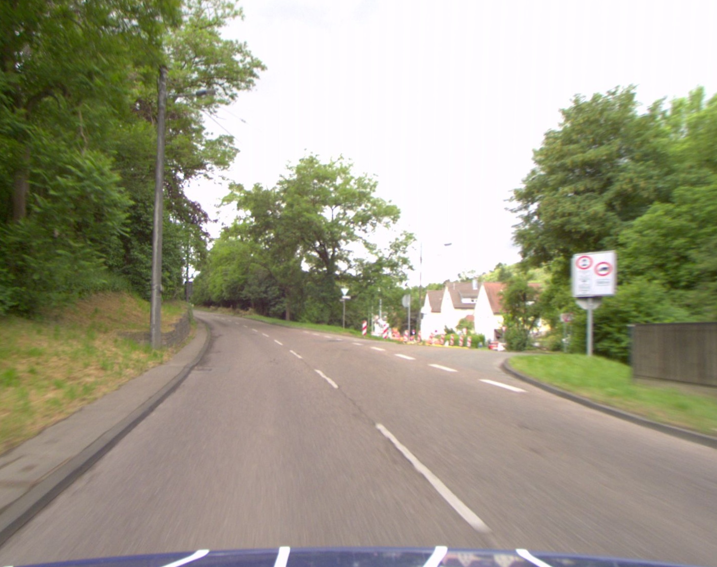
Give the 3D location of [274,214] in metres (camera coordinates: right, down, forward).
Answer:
(-7.23, -5.60, 37.83)

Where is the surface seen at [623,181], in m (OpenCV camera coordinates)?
(13.16, -5.08, 26.80)

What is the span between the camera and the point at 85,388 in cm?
775

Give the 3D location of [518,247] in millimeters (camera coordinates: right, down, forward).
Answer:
(10224, -2293, 33384)

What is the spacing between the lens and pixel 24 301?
1136cm

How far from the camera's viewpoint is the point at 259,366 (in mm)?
13625

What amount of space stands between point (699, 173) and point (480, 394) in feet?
82.9

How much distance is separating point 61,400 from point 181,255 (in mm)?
20811

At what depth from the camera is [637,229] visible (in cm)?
2523

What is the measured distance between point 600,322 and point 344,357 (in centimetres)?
1230

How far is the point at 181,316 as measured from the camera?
70.4 feet

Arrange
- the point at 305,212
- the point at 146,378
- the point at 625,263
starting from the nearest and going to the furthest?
the point at 146,378
the point at 625,263
the point at 305,212

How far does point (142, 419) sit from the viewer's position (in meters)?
6.53

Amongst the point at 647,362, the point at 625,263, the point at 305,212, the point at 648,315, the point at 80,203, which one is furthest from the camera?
the point at 305,212

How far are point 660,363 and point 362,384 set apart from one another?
536 cm

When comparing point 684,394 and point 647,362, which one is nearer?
point 684,394

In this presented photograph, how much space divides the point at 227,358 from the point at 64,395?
29.7 feet

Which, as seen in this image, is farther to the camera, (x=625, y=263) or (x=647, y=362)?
(x=625, y=263)

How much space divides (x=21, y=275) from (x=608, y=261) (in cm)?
2119

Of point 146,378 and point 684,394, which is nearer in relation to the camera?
point 684,394

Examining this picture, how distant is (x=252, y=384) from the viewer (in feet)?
34.1

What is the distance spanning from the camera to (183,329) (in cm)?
2052

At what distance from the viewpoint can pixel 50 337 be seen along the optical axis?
11.2 meters
